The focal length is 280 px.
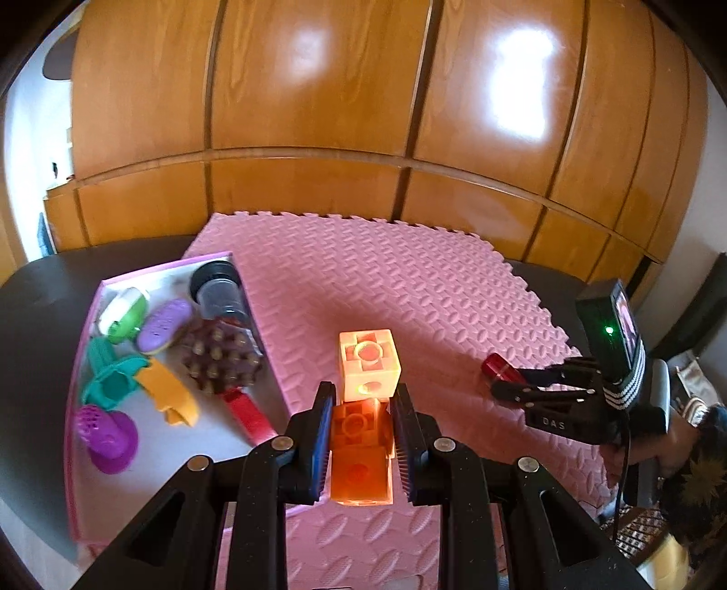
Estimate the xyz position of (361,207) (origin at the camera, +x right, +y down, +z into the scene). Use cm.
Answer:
(-0.1, -21.9, 52.8)

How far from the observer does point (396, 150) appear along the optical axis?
456 mm

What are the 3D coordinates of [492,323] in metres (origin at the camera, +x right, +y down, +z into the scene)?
(0.176, 0.009, 0.347)

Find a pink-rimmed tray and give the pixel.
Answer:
[80, 363]

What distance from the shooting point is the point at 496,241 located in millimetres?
617

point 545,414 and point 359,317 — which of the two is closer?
point 545,414

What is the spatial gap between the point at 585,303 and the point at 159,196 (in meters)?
0.670

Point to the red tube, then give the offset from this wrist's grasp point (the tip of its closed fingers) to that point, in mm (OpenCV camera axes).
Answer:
(498, 370), offset (139, 20, 127)

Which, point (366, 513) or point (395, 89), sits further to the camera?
point (395, 89)

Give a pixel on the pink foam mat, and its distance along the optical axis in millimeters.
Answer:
(373, 277), 379 millimeters

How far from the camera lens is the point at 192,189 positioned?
43.4 centimetres

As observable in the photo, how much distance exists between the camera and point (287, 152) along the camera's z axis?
0.433m

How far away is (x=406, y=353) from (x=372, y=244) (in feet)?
0.760

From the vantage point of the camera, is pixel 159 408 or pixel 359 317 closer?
pixel 159 408

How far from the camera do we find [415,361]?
277mm

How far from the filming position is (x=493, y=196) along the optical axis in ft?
1.762

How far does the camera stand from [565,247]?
64.9 cm

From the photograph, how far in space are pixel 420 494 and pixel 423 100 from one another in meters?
0.559

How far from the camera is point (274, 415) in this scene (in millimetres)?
200

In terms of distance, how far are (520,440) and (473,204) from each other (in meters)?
0.502

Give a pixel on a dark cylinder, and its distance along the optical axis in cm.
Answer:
[218, 291], 23.5 cm
